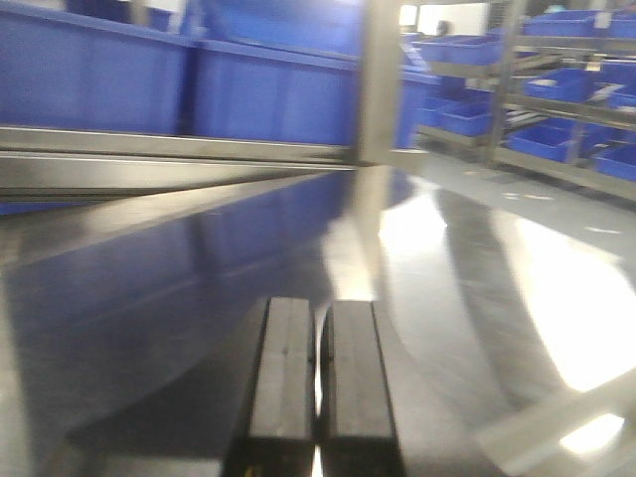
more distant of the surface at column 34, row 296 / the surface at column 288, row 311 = the surface at column 34, row 296
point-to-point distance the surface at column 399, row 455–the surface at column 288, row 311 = 4.5 centimetres
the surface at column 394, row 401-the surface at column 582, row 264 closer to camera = the surface at column 394, row 401
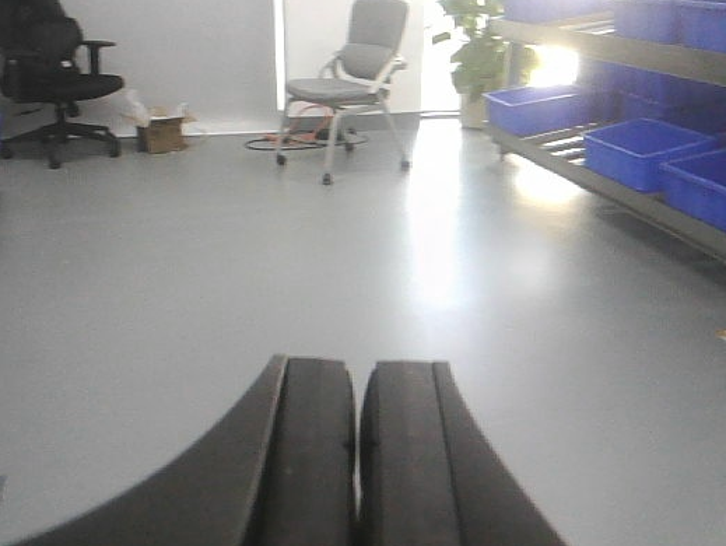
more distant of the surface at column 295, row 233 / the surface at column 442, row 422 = the surface at column 295, row 233
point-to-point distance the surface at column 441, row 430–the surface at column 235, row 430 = 2.9 centimetres
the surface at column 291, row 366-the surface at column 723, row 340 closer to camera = the surface at column 291, row 366
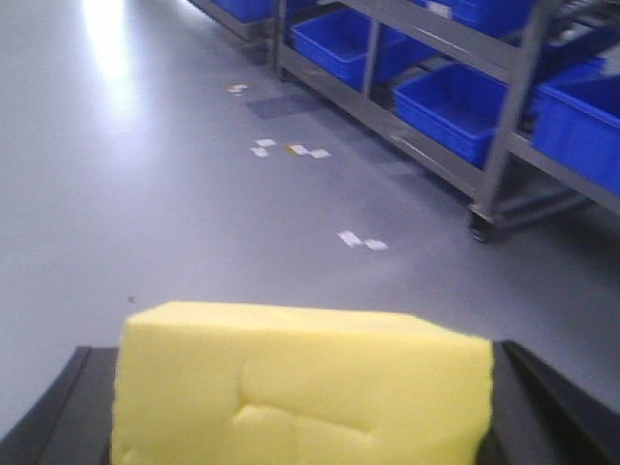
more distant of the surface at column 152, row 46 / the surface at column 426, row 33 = the surface at column 152, row 46
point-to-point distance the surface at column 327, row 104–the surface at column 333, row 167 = 51.9 centimetres
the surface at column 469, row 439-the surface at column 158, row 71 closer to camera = the surface at column 469, row 439
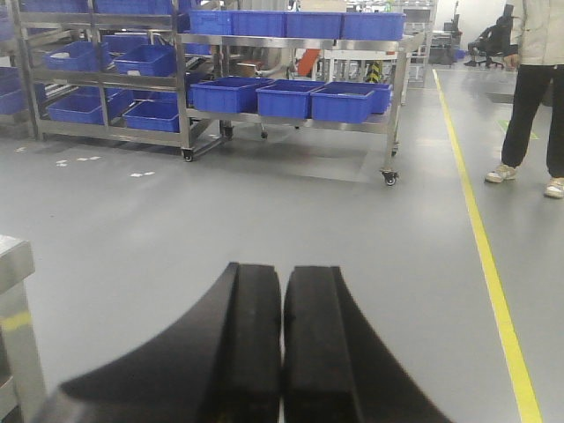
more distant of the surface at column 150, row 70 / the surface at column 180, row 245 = the surface at column 150, row 70
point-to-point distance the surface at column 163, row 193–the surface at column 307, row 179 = 91.6 centimetres
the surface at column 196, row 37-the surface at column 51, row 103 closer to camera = the surface at column 196, row 37
